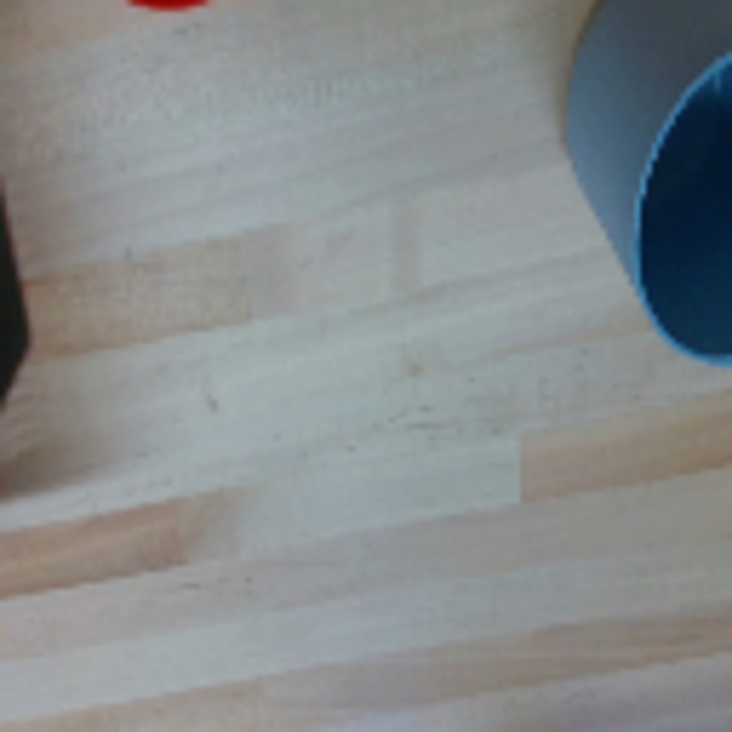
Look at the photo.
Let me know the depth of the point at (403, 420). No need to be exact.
about 38cm
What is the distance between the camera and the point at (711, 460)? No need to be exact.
about 40cm
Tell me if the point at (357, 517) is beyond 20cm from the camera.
yes
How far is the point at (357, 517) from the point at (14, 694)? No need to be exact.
about 24cm
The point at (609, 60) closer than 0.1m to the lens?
no
